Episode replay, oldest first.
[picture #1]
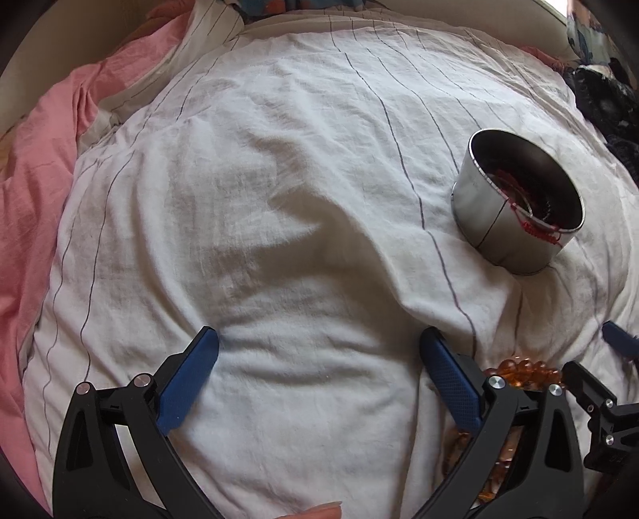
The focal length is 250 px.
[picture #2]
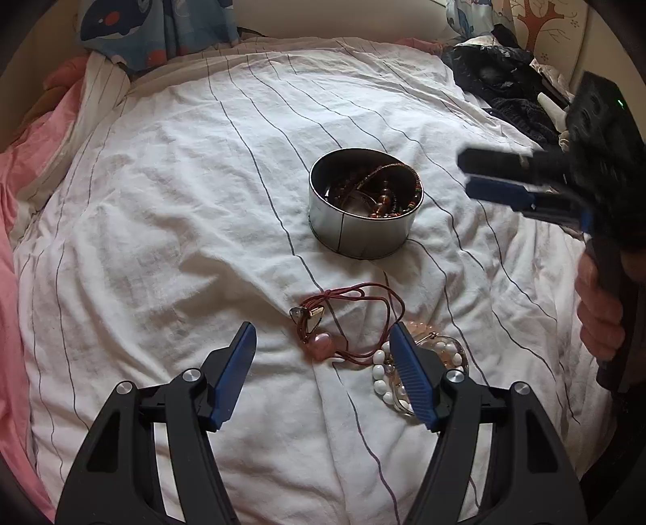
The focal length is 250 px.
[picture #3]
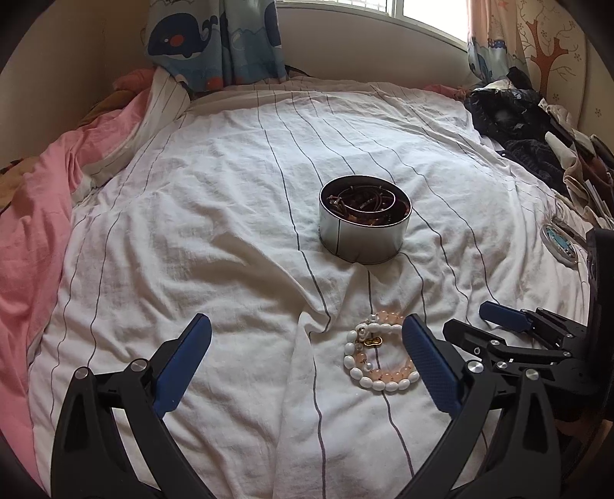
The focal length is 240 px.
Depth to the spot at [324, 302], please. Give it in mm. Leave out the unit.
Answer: 179
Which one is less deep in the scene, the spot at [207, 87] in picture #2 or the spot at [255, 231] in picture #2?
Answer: spot at [255, 231] in picture #2
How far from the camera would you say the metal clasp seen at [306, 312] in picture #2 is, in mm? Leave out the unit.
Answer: 148
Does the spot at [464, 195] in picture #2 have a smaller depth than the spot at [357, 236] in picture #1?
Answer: No
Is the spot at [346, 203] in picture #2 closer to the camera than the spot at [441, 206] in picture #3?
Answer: Yes
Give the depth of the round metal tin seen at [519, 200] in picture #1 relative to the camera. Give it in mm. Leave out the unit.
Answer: 133
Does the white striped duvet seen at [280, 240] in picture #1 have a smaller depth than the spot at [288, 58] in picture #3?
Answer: Yes
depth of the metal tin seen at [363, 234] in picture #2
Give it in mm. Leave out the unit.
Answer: 181
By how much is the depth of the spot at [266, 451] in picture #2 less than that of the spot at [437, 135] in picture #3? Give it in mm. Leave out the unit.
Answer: 428
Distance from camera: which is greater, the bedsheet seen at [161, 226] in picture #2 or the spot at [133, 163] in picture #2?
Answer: spot at [133, 163] in picture #2
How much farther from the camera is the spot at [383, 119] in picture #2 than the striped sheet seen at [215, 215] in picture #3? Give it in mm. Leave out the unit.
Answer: 101
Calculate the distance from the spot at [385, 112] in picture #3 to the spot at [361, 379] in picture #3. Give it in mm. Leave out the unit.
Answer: 739
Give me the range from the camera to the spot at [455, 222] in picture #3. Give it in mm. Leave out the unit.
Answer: 249
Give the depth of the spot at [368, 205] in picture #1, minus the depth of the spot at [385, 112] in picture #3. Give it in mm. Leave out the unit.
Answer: -495
